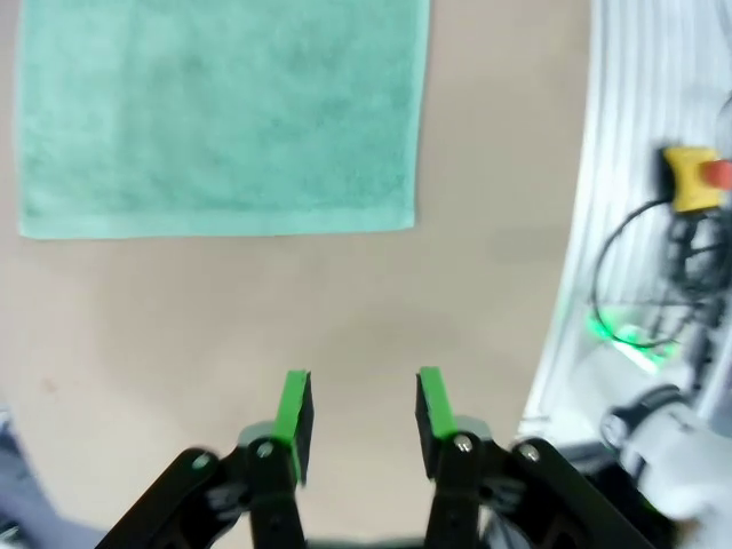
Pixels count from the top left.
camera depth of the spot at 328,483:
399 mm.
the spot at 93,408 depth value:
353 mm.
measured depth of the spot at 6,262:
289 mm.
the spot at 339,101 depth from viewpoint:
269 mm.
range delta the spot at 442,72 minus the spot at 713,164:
-81 mm.
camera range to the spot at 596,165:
434 mm.
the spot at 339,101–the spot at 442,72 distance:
76 mm.
